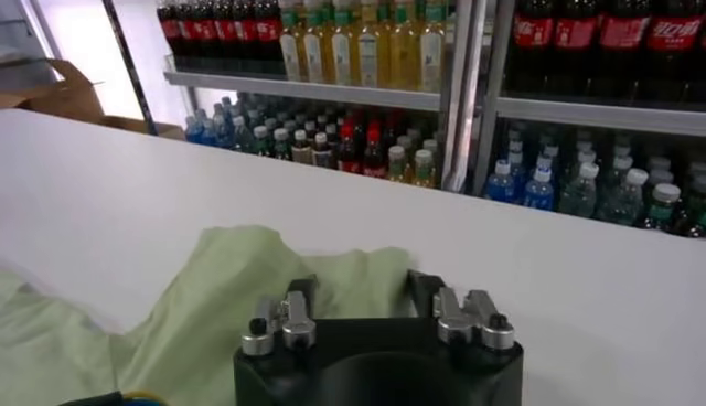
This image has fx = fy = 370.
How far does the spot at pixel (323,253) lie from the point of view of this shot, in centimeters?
Roughly 25.8 centimeters.
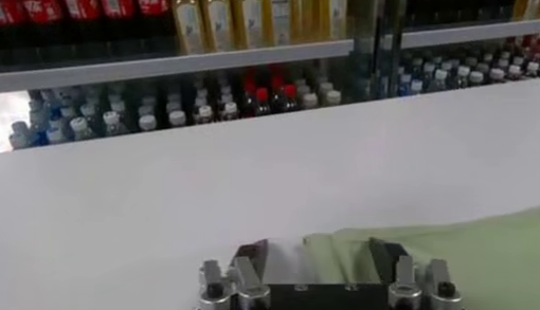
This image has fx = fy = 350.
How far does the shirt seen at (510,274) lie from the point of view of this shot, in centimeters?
Roughly 19.7 centimeters.
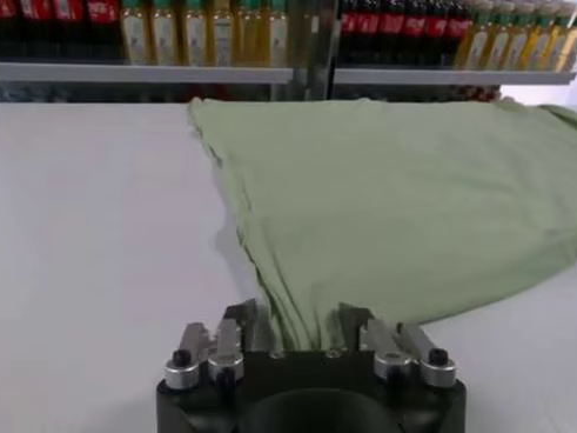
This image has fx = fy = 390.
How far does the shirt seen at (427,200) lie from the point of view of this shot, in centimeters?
Roughly 36.0 centimeters.
